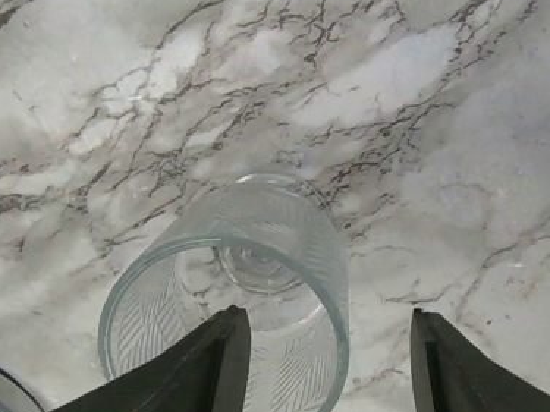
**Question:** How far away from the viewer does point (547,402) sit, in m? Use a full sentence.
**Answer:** From the lens, point (547,402) is about 0.079 m away.

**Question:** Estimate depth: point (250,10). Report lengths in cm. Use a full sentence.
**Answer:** Measured from the camera, point (250,10) is 24.3 cm away.

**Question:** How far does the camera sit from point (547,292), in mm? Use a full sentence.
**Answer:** The camera sees point (547,292) at a depth of 258 mm.

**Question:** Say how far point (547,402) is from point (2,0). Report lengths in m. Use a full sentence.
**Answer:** Measured point to point, point (547,402) and point (2,0) are 0.255 m apart.

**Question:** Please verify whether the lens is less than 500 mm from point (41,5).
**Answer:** yes

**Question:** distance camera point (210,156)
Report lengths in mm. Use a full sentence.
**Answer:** Point (210,156) has a depth from the camera of 260 mm.

